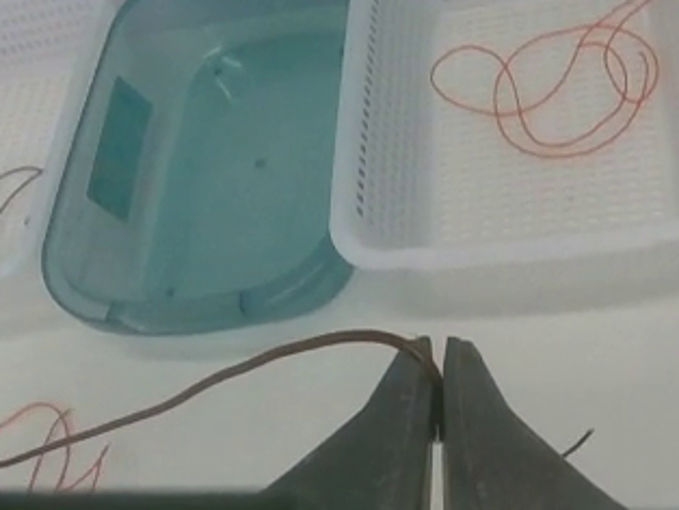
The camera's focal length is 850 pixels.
| the spot at (325, 135) depth value | 750 mm. |
| camera-nearest of the spot at (132, 193) and the spot at (539, 223) | The spot at (539, 223). |
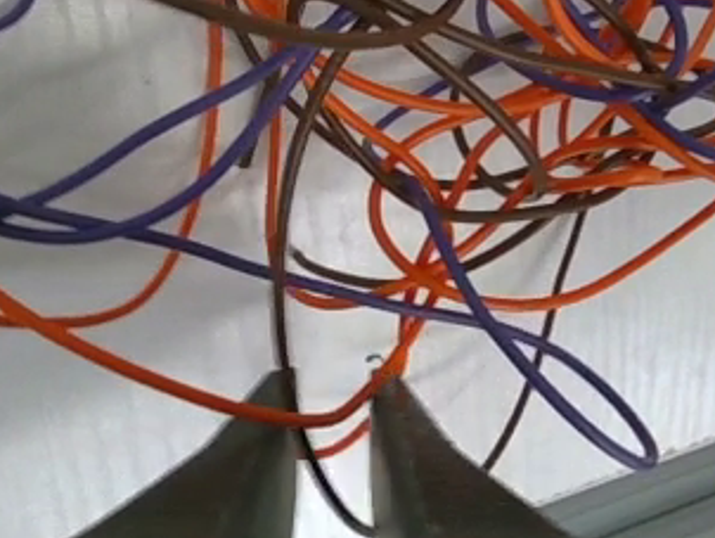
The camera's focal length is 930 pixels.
| the spot at (455, 171) depth value | 176 mm. |
| camera-nearest of the spot at (121, 233) and the spot at (285, 361) | The spot at (121, 233). |
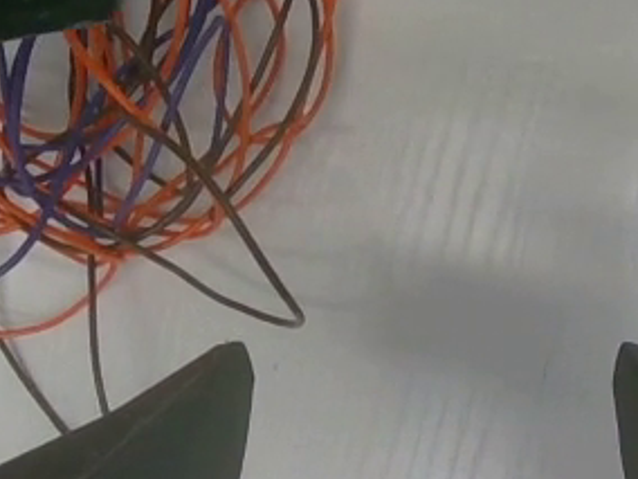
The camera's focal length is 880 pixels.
| the spot at (522, 248) depth value | 231 mm. |
